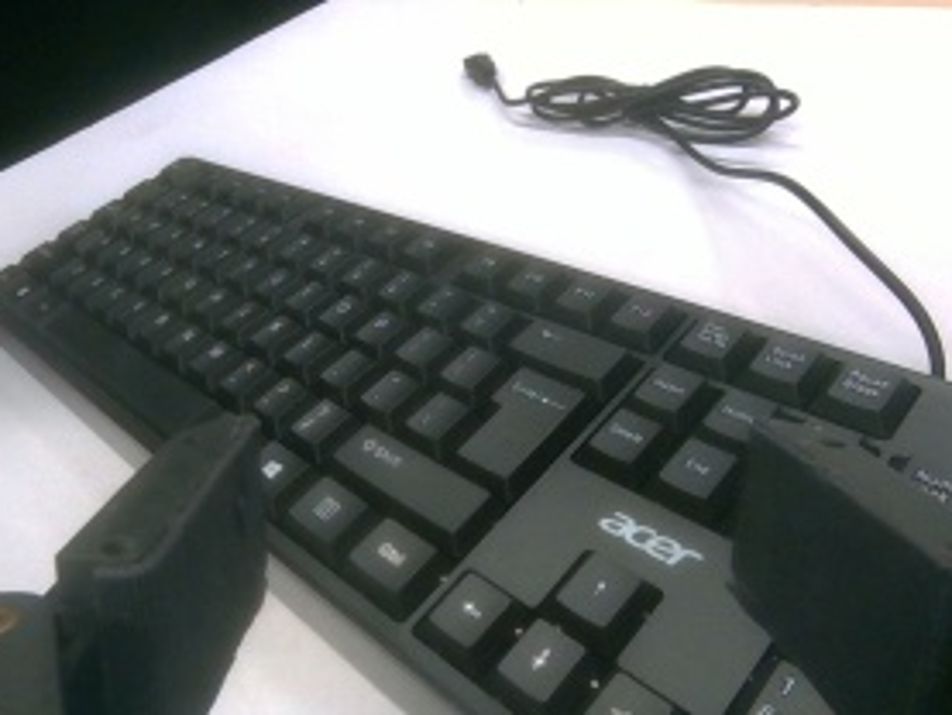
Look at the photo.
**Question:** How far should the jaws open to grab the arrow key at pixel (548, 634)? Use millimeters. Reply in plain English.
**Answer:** roughly 17 millimetres

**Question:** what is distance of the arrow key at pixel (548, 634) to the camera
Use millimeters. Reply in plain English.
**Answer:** The arrow key at pixel (548, 634) sits about 151 millimetres away.

